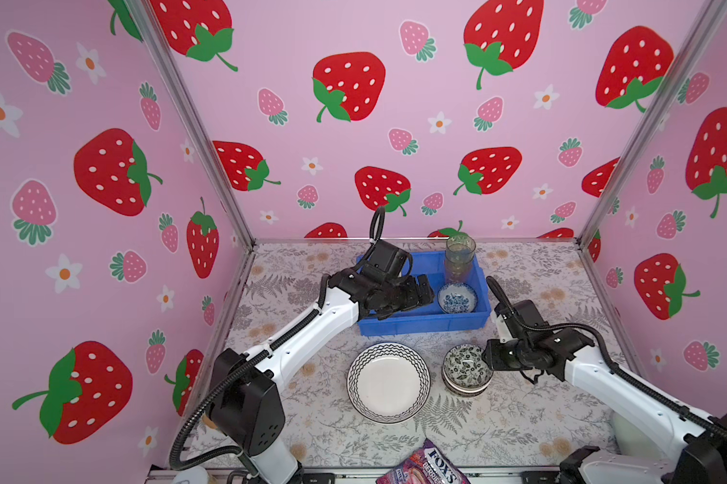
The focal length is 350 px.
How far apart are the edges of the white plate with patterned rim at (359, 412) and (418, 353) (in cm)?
20.3
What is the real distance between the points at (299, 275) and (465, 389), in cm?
64.3
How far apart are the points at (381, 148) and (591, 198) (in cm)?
70.0
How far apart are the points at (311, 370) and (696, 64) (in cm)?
118.7
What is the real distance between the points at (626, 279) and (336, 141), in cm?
95.3
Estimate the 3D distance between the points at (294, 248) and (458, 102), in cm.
69.8
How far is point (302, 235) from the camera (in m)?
1.261
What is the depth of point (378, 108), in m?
0.923
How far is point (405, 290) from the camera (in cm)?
74.4
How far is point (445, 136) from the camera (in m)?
0.987
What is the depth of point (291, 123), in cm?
95.6
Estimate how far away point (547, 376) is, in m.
0.928
